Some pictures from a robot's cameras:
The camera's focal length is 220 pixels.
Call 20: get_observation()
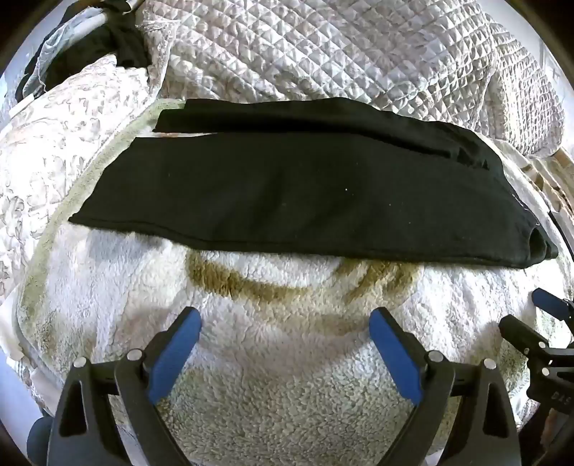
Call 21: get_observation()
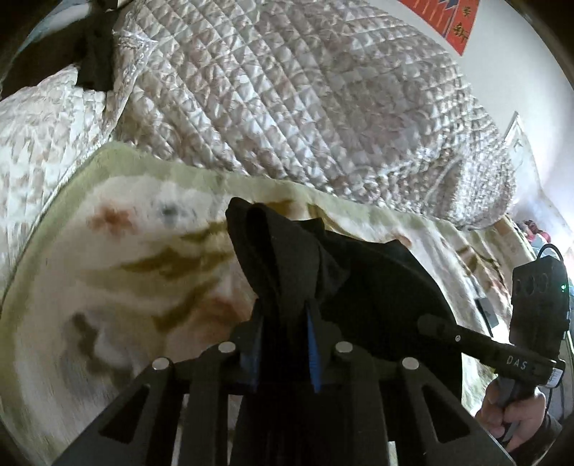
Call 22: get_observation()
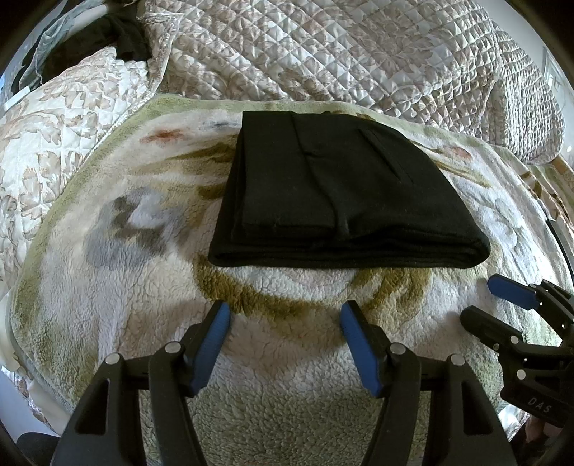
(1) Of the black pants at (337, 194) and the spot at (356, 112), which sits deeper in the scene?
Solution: the spot at (356, 112)
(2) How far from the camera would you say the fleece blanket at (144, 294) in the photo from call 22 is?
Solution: I'd say 11.1 cm.
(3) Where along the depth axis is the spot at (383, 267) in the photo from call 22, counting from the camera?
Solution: Maybe 13.2 cm.
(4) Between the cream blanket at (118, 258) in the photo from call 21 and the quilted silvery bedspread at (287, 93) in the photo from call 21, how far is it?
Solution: About 37.9 cm.
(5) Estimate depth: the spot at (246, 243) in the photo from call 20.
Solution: 14.4 cm, roughly.
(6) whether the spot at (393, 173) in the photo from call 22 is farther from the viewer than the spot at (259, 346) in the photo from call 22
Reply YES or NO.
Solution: YES
